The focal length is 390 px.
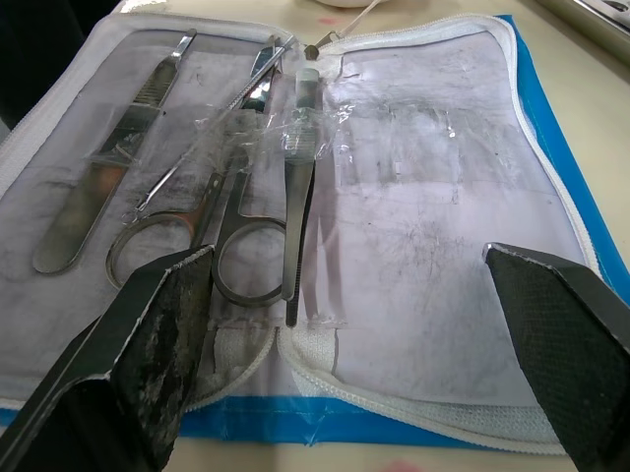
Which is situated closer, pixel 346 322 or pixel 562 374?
pixel 562 374

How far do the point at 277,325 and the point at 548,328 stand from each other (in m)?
0.057

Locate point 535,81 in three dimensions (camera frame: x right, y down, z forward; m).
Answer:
(0.092, -0.063, 0.158)

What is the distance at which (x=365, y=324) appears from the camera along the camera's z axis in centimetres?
9.2

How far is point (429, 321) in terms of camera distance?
0.307 ft

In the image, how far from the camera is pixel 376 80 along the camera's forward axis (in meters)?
0.150

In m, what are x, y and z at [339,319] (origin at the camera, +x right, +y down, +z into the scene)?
(0.006, 0.021, 0.093)

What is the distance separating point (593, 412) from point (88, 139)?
0.151 m

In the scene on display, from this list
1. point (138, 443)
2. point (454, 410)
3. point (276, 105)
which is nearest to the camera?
point (138, 443)

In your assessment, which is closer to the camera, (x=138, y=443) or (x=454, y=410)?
(x=138, y=443)

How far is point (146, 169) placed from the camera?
12.0cm

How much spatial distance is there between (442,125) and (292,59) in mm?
69

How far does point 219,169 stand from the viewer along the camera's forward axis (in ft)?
0.391

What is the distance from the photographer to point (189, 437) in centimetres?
8.2

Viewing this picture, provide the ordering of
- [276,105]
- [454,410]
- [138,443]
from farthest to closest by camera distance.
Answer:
[276,105]
[454,410]
[138,443]

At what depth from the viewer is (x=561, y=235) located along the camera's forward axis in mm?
107

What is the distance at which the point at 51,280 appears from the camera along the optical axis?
3.80 inches

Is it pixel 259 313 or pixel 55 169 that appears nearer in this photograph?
pixel 259 313

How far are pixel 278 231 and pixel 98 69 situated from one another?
0.354 feet

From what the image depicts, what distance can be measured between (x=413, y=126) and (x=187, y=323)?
0.098m

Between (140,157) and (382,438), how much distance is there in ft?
0.347

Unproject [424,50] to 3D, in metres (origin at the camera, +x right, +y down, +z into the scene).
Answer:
(0.049, -0.080, 0.168)

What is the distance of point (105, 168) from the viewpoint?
0.120 metres
